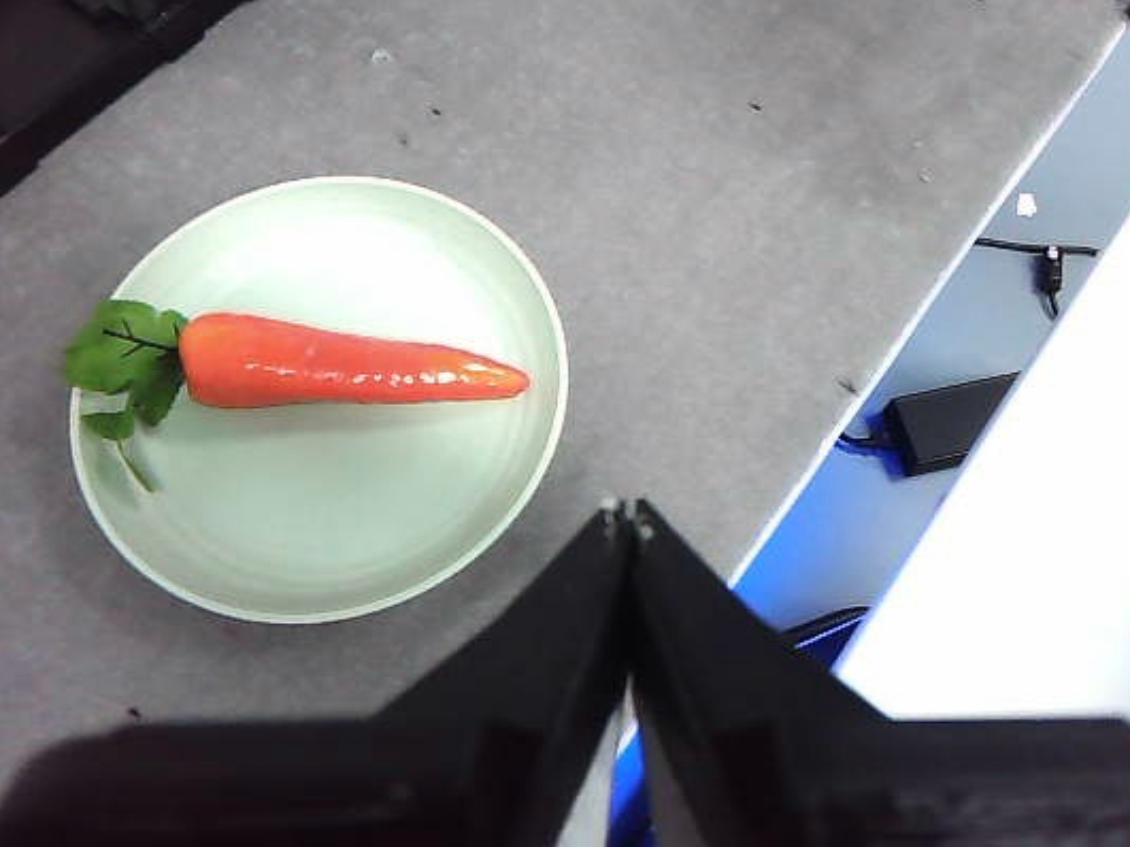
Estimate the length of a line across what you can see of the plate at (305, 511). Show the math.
Physical size ~ 19.7 cm
Opposite edges: (235, 615), (410, 186)
Size in the image = sqrt((410 - 235)**2 + (615 - 186)**2) = 463 px
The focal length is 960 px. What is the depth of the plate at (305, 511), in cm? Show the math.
Depth = focal length * physical size / size in the image = 960 * 19.7 / 463 = 40.8 cm
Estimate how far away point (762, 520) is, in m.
0.409
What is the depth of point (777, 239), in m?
0.472
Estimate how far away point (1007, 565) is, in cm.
39.8
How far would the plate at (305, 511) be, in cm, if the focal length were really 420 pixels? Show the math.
Depth = focal length * physical size / size in the image = 420 * 19.7 / 463 = 17.9 cm
